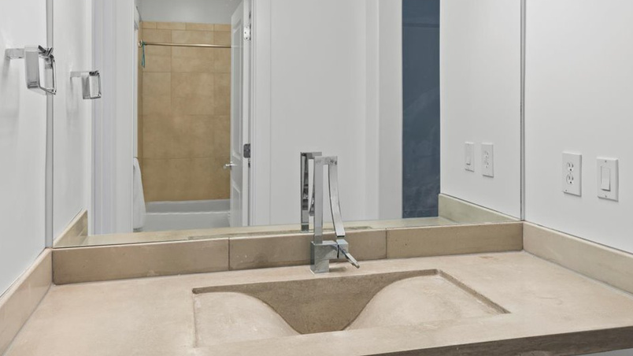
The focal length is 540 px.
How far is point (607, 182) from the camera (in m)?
1.219
